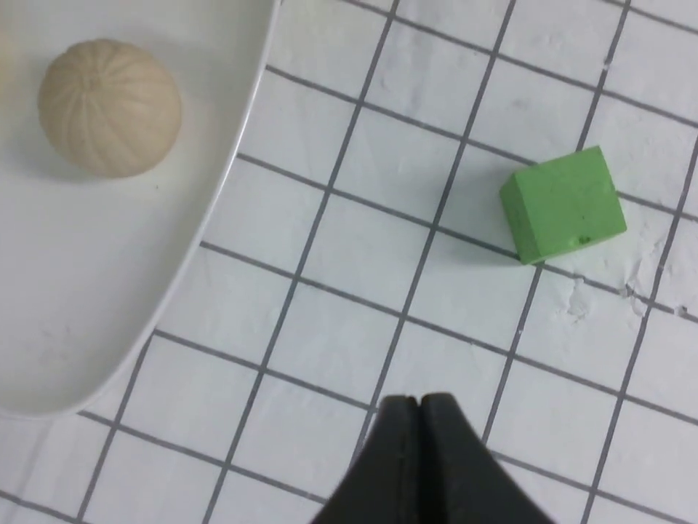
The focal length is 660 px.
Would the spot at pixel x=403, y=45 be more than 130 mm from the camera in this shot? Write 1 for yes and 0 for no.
1
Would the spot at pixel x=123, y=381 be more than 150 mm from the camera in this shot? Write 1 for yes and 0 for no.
1
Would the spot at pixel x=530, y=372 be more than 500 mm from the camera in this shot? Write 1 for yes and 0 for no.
0
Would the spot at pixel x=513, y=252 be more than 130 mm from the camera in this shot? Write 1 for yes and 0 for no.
1
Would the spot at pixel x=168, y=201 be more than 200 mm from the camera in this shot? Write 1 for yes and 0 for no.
1
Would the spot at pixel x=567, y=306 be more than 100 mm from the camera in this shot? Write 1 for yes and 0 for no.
1
